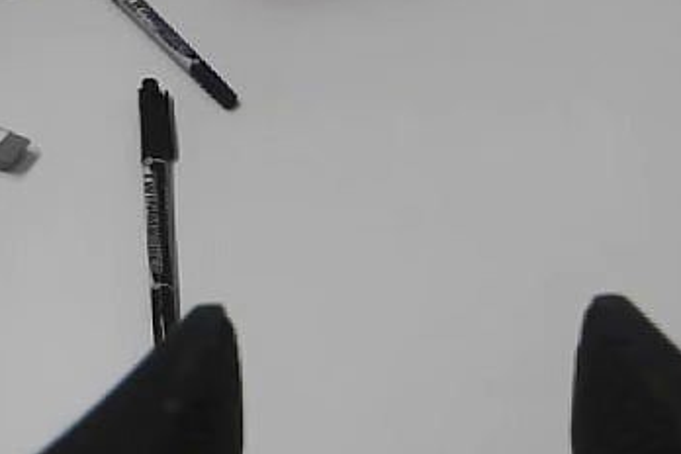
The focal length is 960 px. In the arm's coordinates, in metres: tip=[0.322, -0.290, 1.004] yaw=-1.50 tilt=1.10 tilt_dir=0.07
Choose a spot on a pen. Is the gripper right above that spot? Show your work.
Pen: pixel (159, 200)
Spot straight below the gripper: below the image
Error right in the image ~ -0.103 m
Error up in the image ~ 0.192 m
Image right, in the arm's axes = (cos(yaw), sin(yaw)) = (cos(-1.50), sin(-1.50)) = (0.071, -0.997)
Image up, in the arm's axes = (-sin(yaw), cos(yaw)) = (0.997, 0.071)
Move = error right * image right + error up * image up = -0.103 * (0.071, -0.997) + 0.192 * (0.997, 0.071) = (0.184, 0.116) m
Goal = tip + move = (0.322, -0.290) + (0.184, 0.116) = (0.506, -0.174) m
Length of the move = sqrt(0.184**2 + 0.116**2) = 0.218 m
Lined up (within 0.02 m)? 0.218 >= 0.02, so no
